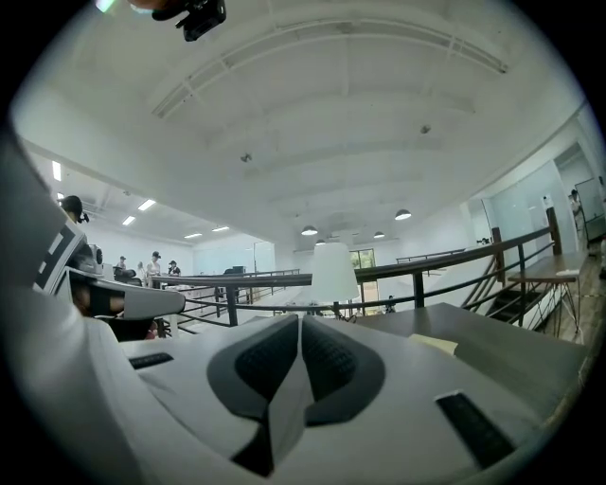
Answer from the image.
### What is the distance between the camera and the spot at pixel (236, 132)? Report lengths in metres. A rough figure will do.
About 2.1 metres

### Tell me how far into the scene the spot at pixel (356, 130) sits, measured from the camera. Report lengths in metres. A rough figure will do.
About 2.3 metres

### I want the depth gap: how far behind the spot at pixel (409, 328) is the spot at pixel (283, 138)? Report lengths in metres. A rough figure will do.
About 1.9 metres

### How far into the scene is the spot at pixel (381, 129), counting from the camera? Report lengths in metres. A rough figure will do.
About 2.2 metres

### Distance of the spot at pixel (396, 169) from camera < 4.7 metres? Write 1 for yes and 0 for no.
1

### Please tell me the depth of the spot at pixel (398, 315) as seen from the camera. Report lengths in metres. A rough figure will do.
About 0.6 metres

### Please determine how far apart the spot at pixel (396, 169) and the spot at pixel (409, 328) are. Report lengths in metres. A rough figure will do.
About 4.3 metres

